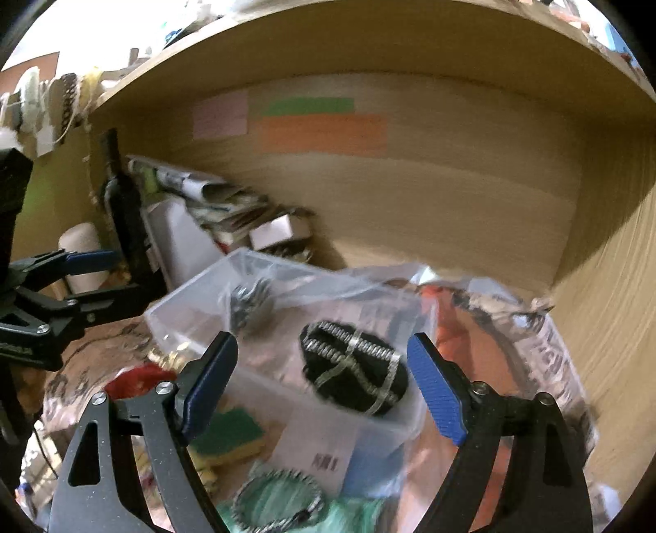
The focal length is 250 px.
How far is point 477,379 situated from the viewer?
0.759ft

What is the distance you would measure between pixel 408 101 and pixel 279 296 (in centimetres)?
32.6

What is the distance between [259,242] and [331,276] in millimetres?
154

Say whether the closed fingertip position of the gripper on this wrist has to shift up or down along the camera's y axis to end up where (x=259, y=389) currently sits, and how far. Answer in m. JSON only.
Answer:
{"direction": "down", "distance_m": 0.057}

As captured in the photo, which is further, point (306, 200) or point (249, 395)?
point (306, 200)

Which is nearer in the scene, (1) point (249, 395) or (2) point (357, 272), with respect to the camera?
(1) point (249, 395)

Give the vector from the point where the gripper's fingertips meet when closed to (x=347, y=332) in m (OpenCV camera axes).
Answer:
(0.026, 0.029, 0.139)

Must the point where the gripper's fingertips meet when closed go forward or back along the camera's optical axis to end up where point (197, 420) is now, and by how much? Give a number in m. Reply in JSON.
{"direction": "back", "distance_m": 0.066}

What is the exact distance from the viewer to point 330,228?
412 millimetres

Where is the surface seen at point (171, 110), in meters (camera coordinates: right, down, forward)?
(-0.335, -0.359, 0.403)

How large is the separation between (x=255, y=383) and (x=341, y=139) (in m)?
0.330

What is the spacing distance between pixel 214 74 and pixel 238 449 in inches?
16.34

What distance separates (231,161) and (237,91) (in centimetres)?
13.7

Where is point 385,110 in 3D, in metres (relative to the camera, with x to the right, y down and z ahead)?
(0.087, -0.222, 0.288)

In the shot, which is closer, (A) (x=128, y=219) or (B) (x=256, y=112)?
(A) (x=128, y=219)

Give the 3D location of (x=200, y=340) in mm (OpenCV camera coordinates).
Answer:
(-145, 81, 270)

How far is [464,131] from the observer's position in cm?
25.8

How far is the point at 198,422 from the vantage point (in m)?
0.064

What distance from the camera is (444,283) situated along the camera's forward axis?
1.200 ft

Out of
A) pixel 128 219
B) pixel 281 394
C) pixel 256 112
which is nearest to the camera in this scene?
pixel 281 394

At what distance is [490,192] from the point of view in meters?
0.281

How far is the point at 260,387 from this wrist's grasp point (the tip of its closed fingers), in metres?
0.086

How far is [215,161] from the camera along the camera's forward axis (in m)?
0.432

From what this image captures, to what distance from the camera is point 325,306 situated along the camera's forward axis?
0.343 meters

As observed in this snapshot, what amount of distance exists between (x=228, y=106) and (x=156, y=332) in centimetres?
39.3

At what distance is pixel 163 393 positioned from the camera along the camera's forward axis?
0.064 metres

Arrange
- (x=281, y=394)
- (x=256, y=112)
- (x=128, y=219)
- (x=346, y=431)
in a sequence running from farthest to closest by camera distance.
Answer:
1. (x=256, y=112)
2. (x=128, y=219)
3. (x=346, y=431)
4. (x=281, y=394)
